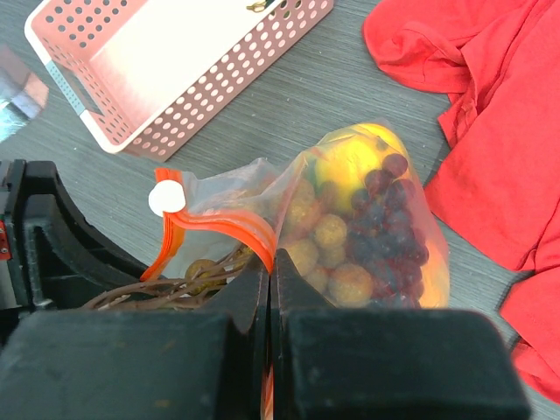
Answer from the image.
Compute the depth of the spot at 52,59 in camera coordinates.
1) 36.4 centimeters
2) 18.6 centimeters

1

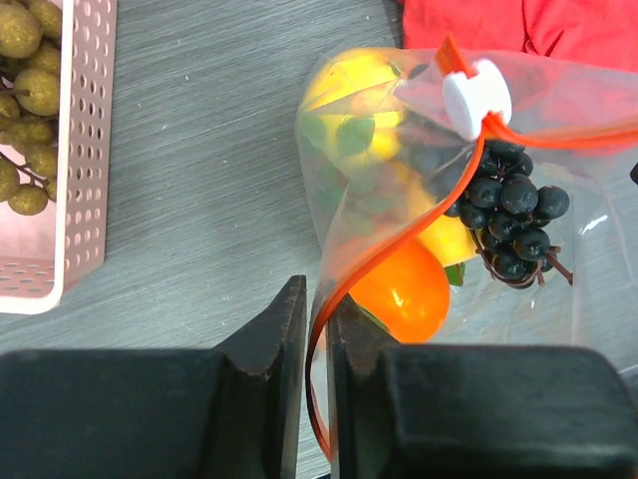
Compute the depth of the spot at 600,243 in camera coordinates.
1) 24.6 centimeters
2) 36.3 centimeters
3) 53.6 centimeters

2

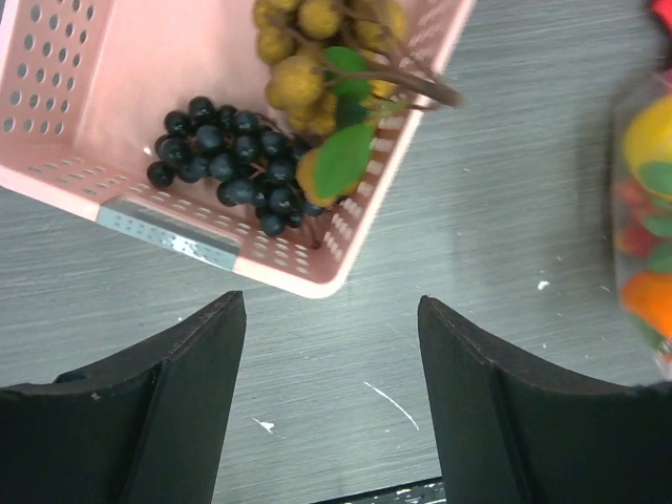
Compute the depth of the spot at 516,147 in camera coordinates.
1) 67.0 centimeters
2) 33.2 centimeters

2

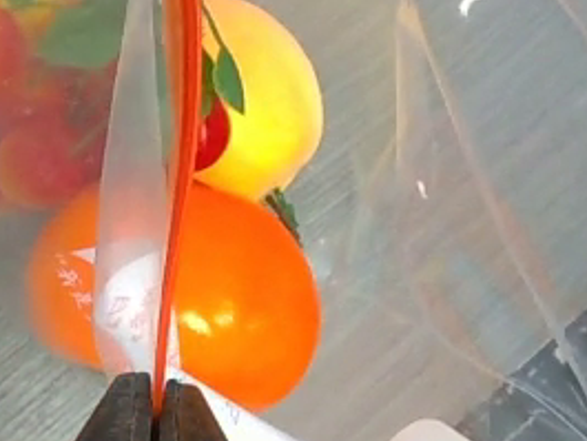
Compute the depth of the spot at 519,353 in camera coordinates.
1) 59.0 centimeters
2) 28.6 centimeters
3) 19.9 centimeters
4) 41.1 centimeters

4

